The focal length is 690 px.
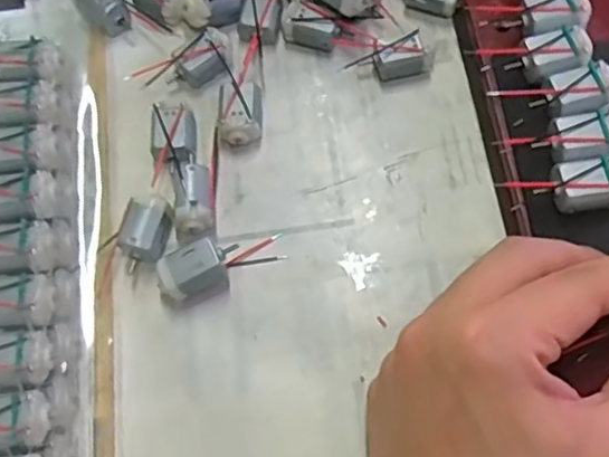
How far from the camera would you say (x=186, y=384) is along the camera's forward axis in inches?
10.92

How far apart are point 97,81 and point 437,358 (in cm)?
22.2

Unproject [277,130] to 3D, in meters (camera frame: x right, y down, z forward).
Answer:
(-0.013, -0.046, 0.320)

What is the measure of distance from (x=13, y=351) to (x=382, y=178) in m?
0.166

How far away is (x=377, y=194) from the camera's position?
30.4 centimetres

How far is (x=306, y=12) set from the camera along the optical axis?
1.073 feet

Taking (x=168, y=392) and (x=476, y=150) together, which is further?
(x=476, y=150)

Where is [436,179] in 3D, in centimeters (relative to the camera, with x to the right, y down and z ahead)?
(5.9, -2.2, 30.7)

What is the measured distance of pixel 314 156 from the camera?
0.314 m

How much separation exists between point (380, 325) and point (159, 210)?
4.14 inches

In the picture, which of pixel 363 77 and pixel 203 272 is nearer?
pixel 203 272

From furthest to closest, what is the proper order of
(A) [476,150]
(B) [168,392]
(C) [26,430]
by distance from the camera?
(A) [476,150] → (B) [168,392] → (C) [26,430]

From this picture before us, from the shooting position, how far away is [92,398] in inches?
11.01

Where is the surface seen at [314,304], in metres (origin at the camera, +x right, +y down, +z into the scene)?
(0.004, 0.032, 0.290)

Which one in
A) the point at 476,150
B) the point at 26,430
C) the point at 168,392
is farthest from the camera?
the point at 476,150

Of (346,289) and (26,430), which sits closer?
(26,430)

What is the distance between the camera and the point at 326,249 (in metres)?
0.298

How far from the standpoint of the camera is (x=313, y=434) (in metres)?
0.268

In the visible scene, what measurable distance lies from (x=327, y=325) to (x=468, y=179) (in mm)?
92

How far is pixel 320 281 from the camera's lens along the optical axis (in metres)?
0.293

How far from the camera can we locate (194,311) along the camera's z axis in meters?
0.291

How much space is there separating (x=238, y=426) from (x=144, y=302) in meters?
0.067

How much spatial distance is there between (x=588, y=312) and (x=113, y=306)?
18.8cm
